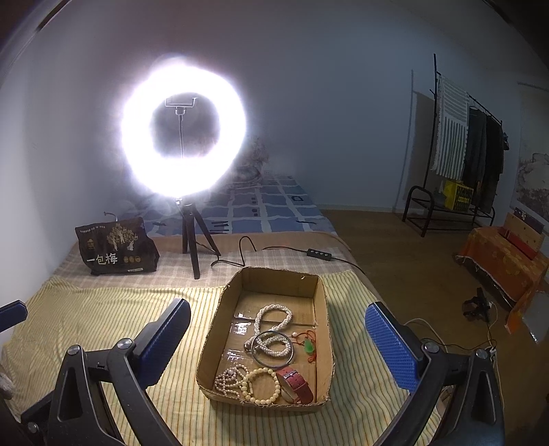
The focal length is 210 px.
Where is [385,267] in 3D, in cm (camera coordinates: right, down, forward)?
(65.3, 17.1, 114.0)

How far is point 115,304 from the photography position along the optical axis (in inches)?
14.24

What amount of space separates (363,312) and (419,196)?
1.992 metres

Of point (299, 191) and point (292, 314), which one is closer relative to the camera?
point (292, 314)

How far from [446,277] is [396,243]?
18.88 inches

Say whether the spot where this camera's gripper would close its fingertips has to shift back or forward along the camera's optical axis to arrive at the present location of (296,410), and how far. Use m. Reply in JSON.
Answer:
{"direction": "forward", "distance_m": 0.081}

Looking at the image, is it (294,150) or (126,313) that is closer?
(126,313)

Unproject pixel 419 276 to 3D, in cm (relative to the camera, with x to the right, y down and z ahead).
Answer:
(86.4, 23.0, 105.1)

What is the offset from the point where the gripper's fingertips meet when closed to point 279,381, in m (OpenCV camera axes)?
(0.004, 0.172, 0.128)

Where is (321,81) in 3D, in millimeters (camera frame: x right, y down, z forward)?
(367, -1278, 1349)

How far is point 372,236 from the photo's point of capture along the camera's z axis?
148.5 centimetres

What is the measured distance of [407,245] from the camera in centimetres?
138.5

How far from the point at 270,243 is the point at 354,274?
0.271 metres

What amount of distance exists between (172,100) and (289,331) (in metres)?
0.511

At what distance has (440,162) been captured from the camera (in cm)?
133.4

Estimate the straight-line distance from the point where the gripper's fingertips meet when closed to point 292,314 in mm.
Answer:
285

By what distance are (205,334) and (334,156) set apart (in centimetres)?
172.7

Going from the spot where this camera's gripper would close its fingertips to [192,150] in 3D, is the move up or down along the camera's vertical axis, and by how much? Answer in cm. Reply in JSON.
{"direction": "up", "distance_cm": 22.5}

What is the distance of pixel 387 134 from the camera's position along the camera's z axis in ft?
5.251

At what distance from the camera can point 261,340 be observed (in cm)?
32.6

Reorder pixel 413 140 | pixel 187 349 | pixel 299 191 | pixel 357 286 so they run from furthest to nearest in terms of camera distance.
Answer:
1. pixel 413 140
2. pixel 299 191
3. pixel 357 286
4. pixel 187 349

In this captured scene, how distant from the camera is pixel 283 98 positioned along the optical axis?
1.411m

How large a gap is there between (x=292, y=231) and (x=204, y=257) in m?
0.313

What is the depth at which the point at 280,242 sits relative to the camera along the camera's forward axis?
0.662m

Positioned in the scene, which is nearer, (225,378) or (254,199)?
(225,378)

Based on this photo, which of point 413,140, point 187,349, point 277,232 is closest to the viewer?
point 187,349

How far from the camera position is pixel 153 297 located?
40.3cm
